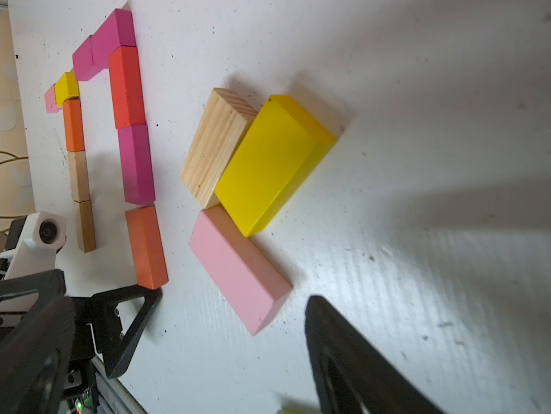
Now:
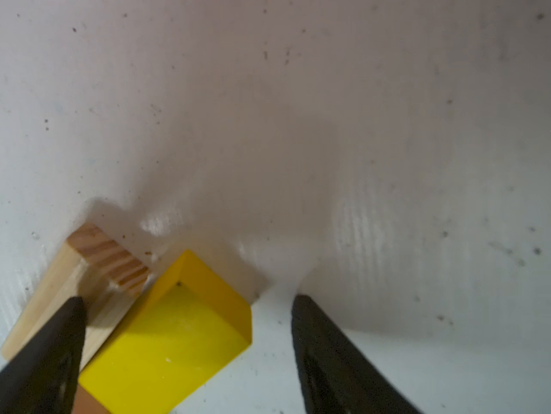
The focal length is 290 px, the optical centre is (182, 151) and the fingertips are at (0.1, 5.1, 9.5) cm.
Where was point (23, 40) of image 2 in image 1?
out of view
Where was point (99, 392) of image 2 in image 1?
[224, 199]
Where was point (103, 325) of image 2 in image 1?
[228, 146]
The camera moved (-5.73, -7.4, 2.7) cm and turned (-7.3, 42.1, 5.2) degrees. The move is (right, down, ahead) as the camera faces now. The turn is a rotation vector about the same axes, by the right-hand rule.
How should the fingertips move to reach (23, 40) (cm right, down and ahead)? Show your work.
Match in image 1: out of view, so can't triangulate
Estimated depth ≈ 9.4 cm
Right of the camera ≈ -5.2 cm
Down from the camera ≈ -3.4 cm
Offset = (right, down, depth) - fingertips = (-5.2, -3.4, 9.4) - (0.1, 5.1, 9.5) = (-5.3, -8.5, -0.1) cm
Between the fingers? no
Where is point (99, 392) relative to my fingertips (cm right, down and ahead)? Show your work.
Match in image 1: (224, 199)
Lens distortion: small
With the camera's turn undone = (224, 199) rotated by (7.3, -42.1, -5.2) degrees = (-8, 172)
Parallax in y = 172 - 392 = -220 px
Pixels from centre = 172 - 151 = 21 px
Depth = (focal length · move down - pixels from centre · move ahead) / parallax = (290 · (-7.4) - 21 · 2.7) / (-220) = (-2146 - 56.7) / (-220) = -2202.7 / (-220) = 10.0 cm
Right of the camera ≈ -2.9 cm
Down from the camera ≈ 7.8 cm
Offset = (right, down, depth) - fingertips = (-2.9, 7.8, 10.0) - (0.1, 5.1, 9.5) = (-3.0, 2.7, 0.5) cm
Between the fingers? no
